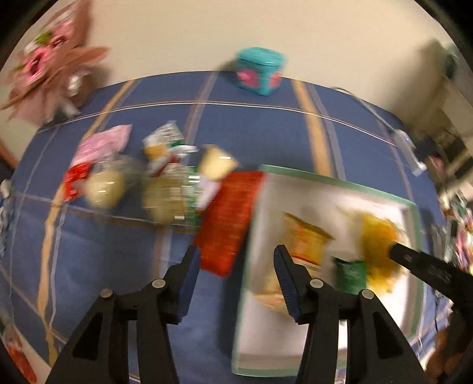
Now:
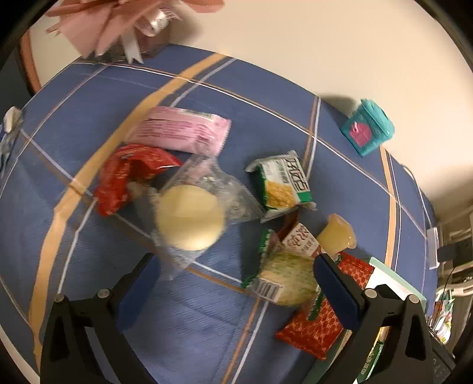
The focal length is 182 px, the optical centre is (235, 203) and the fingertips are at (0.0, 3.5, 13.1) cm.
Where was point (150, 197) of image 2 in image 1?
[83, 186]
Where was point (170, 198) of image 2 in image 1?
[89, 181]
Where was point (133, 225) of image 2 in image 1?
[84, 209]
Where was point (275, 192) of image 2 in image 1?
[151, 152]
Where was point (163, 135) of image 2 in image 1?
[89, 152]
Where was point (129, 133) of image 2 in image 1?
[73, 160]
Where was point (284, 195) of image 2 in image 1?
[157, 150]
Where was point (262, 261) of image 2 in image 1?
[143, 196]
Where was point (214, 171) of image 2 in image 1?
[112, 157]
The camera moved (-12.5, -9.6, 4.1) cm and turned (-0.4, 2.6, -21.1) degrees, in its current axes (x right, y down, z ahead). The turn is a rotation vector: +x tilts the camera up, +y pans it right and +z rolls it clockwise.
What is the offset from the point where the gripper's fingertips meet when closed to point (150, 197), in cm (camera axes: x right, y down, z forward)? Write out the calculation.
In image 1: (83, 186)
Lens distortion: too large to triangulate
Depth: about 12.9 cm
Right of the camera: about -6.5 cm
Down from the camera: about -0.5 cm
Offset = (right, down, depth) - fingertips = (-6.5, -0.5, 12.9) - (0.0, 3.5, 13.1) = (-6.5, -4.0, -0.2) cm
Would closing now pinch that exact spot? no
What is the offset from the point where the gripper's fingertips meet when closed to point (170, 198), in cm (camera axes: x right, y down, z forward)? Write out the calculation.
In image 1: (89, 181)
Lens distortion: too large to triangulate
Depth: about 12.8 cm
Right of the camera: about -4.8 cm
Down from the camera: about -0.3 cm
Offset = (right, down, depth) - fingertips = (-4.8, -0.3, 12.8) - (0.0, 3.5, 13.1) = (-4.8, -3.8, -0.3) cm
Would closing now pinch that exact spot? no
